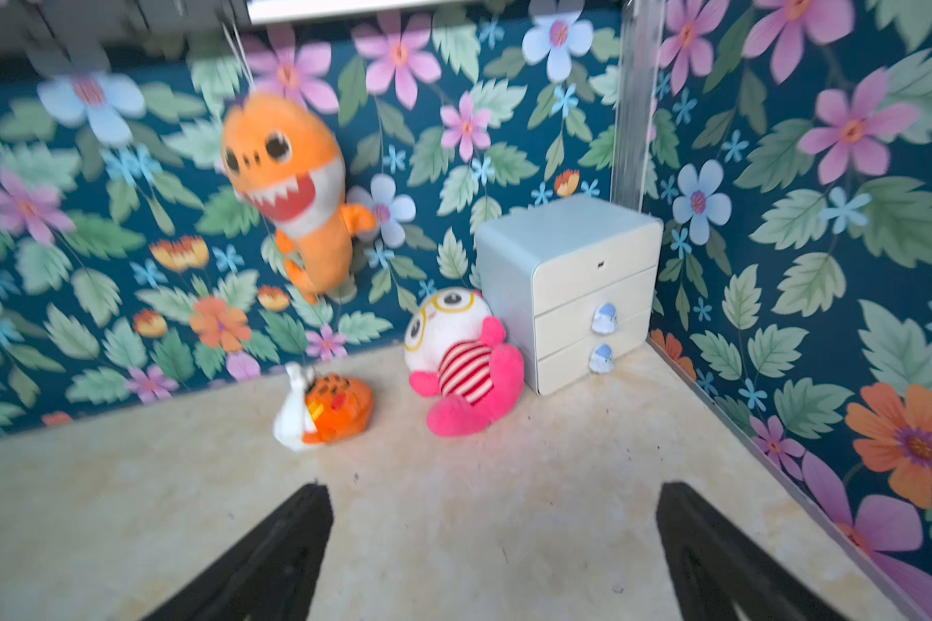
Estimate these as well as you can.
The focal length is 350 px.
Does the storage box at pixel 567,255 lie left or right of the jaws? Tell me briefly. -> Right!
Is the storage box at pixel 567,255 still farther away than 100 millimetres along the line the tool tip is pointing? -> yes
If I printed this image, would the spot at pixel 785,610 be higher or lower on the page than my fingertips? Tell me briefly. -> The spot at pixel 785,610 is lower in the image.
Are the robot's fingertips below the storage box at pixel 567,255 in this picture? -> Yes
